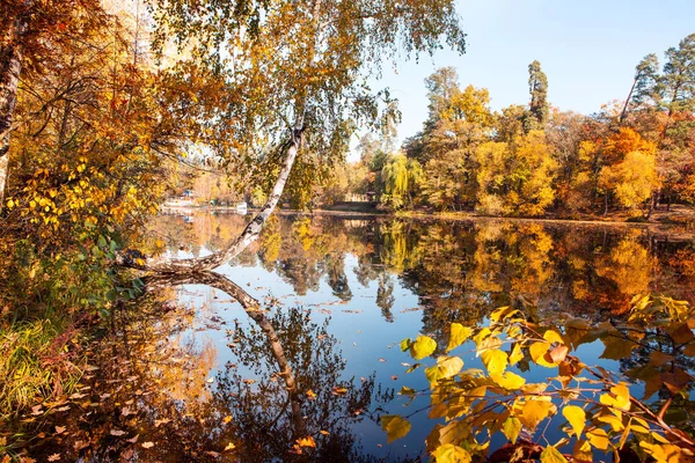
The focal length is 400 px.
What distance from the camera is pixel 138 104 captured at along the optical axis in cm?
531

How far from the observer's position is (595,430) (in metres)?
1.14

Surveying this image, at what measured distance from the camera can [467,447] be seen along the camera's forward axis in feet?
3.97

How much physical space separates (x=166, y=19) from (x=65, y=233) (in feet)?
17.7

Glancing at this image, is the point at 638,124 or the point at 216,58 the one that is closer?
the point at 216,58

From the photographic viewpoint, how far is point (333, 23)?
10.8 m

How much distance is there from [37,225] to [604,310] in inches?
410

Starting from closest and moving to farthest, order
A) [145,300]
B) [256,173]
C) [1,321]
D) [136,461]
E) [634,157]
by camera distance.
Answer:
1. [136,461]
2. [1,321]
3. [145,300]
4. [256,173]
5. [634,157]

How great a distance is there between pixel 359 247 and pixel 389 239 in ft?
14.3

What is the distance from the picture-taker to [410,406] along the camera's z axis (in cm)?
465

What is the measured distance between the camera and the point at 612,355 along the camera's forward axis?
135 cm

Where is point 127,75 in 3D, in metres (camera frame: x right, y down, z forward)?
(-2.54, -1.80, 4.64)

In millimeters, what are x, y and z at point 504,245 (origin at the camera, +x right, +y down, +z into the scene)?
(7615, 703, 19438)

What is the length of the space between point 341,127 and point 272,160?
2095mm

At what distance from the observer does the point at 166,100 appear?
16.5 feet

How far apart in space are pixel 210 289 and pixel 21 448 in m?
6.81

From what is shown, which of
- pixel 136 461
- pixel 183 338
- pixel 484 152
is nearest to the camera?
pixel 136 461

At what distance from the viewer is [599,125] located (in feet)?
145

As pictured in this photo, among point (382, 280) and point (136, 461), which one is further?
point (382, 280)

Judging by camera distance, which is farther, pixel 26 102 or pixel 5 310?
pixel 26 102

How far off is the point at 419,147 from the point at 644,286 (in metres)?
51.7

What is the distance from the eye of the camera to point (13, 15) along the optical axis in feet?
11.1

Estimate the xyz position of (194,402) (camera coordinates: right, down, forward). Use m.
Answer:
(-1.67, 1.86, 4.36)
